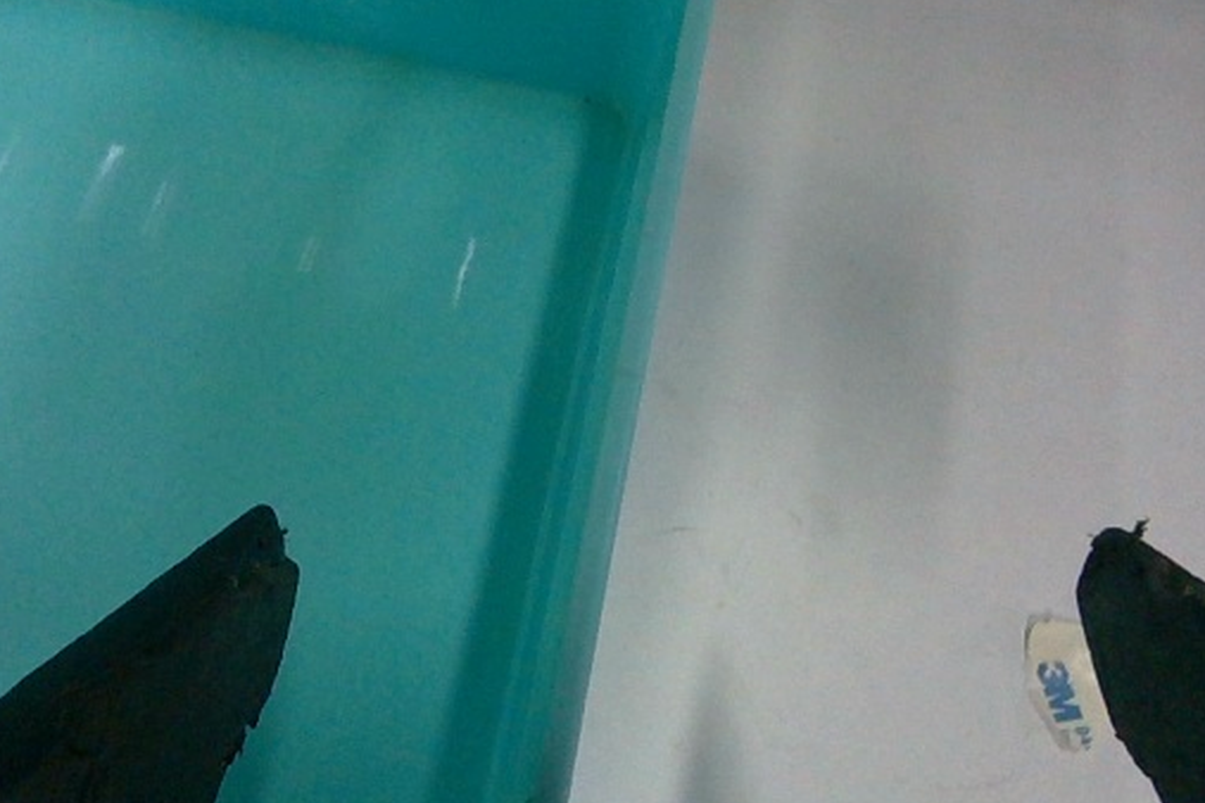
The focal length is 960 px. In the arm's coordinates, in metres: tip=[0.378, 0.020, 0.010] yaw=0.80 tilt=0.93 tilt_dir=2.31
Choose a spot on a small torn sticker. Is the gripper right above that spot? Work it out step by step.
Small torn sticker: pixel (1061, 671)
Where the gripper would land: (609, 637)
Gap right in the image ≈ 0.100 m
Gap up in the image ≈ -0.006 m
Image right, in the arm's axes = (cos(yaw), sin(yaw)) = (cos(0.80), sin(0.80)) = (0.697, 0.717)
Image up, in the arm's axes = (-sin(yaw), cos(yaw)) = (-0.717, 0.697)
Move = gap right × image right + gap up × image up = 0.100 × (0.697, 0.717) + (-0.006) × (-0.717, 0.697) = (0.074, 0.068) m
Goal = tip + move = (0.378, 0.020) + (0.074, 0.068) = (0.452, 0.088) m
Length of the move = √(0.074² + 0.068²) = 0.100 m
Lined up (within 0.02 m)? 0.100 ≥ 0.02, so no
